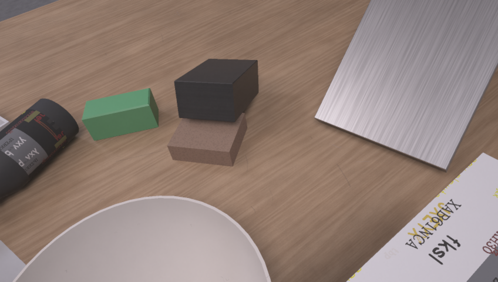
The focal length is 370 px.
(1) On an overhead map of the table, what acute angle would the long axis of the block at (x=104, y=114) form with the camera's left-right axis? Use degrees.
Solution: 10°
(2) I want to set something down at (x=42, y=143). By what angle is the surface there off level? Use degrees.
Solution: 75°
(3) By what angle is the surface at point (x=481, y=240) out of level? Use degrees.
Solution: 0°
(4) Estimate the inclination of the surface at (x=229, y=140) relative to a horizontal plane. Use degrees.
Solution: 1°
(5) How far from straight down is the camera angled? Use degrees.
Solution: 46°
